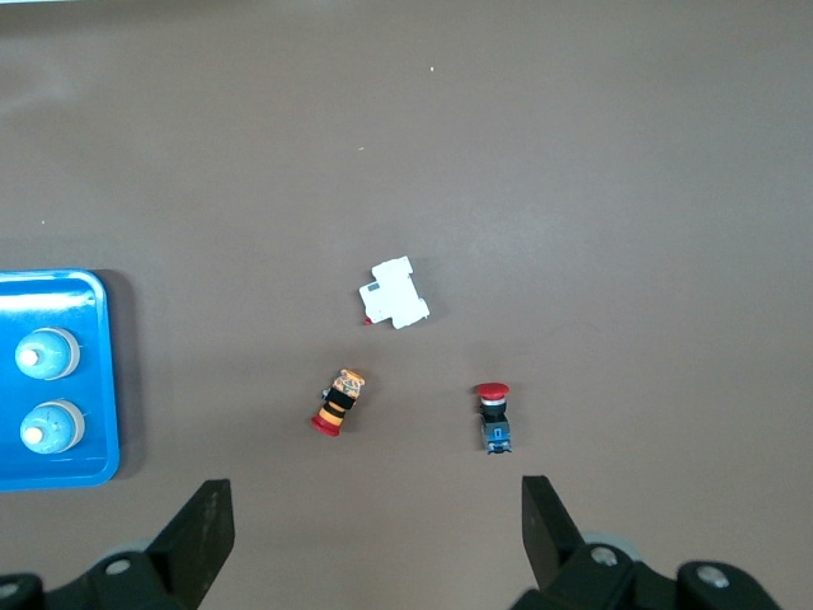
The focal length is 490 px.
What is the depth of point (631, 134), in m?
0.589
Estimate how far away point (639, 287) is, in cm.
59.8
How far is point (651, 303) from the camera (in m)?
0.599
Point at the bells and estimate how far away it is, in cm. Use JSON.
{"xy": [48, 353], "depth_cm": 57.4}
